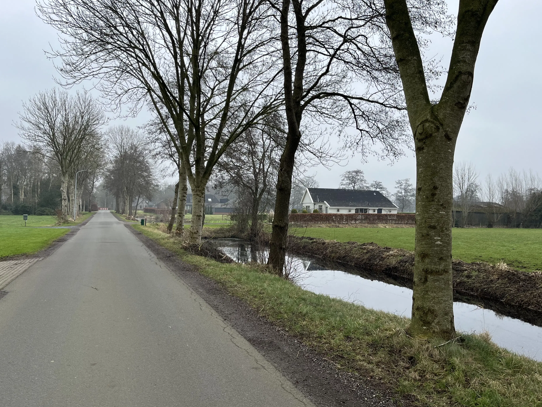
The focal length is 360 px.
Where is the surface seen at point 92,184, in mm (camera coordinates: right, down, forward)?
(-32532, -3471, 66512)

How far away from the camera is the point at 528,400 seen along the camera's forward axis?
331cm

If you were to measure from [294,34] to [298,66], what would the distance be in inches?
35.4

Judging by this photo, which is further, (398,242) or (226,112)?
(398,242)

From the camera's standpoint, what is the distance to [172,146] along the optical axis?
2537 centimetres

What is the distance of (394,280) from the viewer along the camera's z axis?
574 inches

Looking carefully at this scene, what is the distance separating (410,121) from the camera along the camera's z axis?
5.16 m

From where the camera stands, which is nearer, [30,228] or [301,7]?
[301,7]

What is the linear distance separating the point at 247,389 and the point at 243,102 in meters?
14.8

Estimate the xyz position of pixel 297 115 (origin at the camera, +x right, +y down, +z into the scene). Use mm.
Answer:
(739, -2459, 10229)

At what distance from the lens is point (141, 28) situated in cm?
1371

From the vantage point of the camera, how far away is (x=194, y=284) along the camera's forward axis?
9.10 meters

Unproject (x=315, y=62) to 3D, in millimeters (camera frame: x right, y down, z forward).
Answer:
(1355, -4334, 11189)

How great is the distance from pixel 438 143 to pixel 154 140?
78.5ft

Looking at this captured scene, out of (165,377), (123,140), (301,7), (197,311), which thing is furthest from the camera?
(123,140)

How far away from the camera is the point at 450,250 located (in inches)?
185

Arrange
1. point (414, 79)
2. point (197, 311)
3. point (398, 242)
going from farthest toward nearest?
point (398, 242), point (197, 311), point (414, 79)

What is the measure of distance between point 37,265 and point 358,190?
61.9 m

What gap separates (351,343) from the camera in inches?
192

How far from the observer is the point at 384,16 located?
6.05 meters

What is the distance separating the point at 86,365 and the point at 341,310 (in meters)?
4.19

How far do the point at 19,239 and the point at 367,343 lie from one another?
2053 cm

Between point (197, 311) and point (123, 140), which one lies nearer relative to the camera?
point (197, 311)
